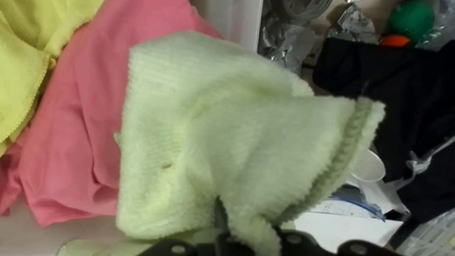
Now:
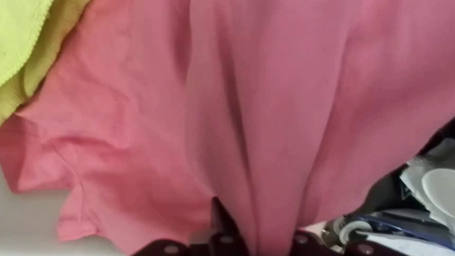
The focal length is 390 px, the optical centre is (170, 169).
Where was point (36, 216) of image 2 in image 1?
[29, 224]
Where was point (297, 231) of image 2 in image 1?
on the gripper
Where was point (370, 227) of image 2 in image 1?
hidden
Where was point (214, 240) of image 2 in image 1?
on the gripper
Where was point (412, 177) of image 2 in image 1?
hidden
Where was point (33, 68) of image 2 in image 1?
[18, 124]
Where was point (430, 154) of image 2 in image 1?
hidden
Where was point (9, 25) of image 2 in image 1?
out of view
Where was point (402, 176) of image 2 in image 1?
hidden
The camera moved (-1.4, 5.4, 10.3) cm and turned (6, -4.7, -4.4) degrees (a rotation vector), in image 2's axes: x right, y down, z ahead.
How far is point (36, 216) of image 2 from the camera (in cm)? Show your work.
In image 1: (29, 224)
Lens distortion: small
With the camera's turn undone = (29, 224) rotated by (-6, 4.7, 4.4) degrees = (57, 255)
Shift in y = 255 - 216 = 39 px
Pixels from centre = 255 - 169 = 86 px
Depth = (focal length × move down - pixels from centre × move ahead) / shift = (390 × 5.4 - 86 × 10.3) / 39 = (2106 - 885.8) / 39 = 1220.2 / 39 = 31.3 cm
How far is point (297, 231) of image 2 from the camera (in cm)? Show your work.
In image 1: it moves with the camera, so can't triangulate
Estimated depth ≈ 13.4 cm
